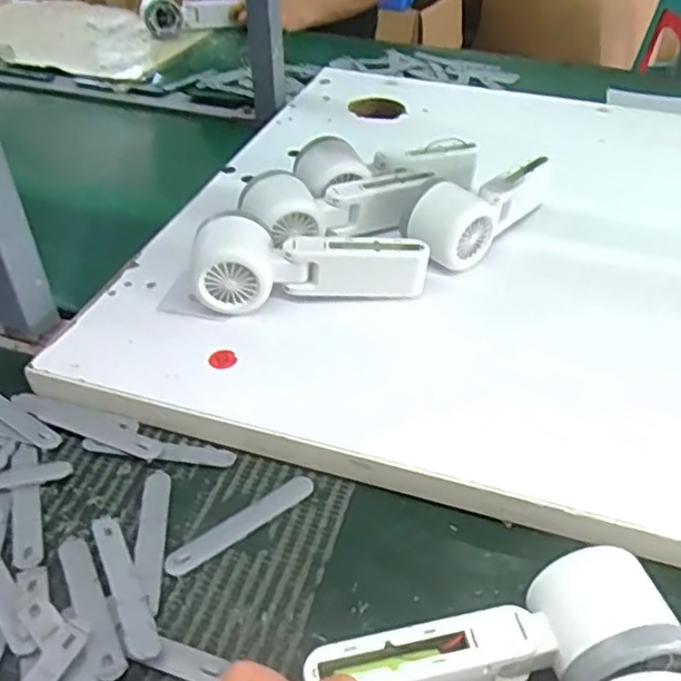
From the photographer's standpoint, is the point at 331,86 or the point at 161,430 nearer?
the point at 161,430

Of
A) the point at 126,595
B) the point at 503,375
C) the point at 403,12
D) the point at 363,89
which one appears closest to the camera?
the point at 126,595

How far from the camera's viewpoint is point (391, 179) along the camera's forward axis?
58.0 cm

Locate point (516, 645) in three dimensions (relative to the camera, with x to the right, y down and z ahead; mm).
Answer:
(77, 133, 304)

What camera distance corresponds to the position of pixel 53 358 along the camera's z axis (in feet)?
1.57

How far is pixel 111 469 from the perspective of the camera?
0.43m

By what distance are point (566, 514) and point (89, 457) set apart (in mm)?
289

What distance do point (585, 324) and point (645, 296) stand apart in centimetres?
5.2

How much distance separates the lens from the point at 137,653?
0.33m

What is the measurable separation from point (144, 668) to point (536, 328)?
0.35 m

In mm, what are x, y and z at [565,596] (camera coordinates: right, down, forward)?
(105, 119, 325)

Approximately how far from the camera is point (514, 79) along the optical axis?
96.9cm

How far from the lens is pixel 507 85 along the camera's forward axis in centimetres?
96.2

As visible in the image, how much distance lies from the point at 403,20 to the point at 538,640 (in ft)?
7.46

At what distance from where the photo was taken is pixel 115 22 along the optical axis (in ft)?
3.94

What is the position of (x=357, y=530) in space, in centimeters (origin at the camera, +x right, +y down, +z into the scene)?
(1.0, 10.9, 39.9)

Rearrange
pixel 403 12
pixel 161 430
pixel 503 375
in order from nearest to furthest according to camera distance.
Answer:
pixel 161 430, pixel 503 375, pixel 403 12

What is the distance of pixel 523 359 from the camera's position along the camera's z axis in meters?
0.52

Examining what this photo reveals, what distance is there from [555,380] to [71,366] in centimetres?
34.4

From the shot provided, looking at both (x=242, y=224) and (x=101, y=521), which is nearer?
(x=101, y=521)

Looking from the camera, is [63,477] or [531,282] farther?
[531,282]

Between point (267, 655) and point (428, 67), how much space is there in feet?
2.81

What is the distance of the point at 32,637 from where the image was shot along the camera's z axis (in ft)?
1.11
